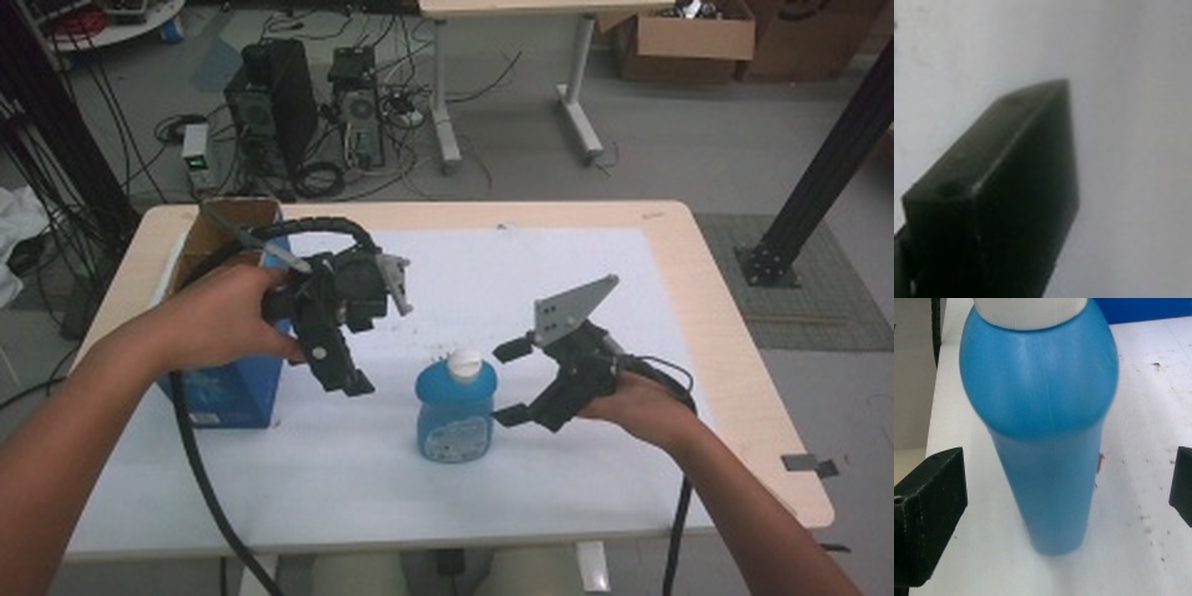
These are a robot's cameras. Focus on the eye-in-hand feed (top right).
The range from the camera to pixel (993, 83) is 32 cm.
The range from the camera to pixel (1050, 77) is 31 cm.
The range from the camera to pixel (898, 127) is 34 cm.
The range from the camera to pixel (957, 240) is 8 cm.
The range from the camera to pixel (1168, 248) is 31 cm.
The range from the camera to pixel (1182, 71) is 29 cm.
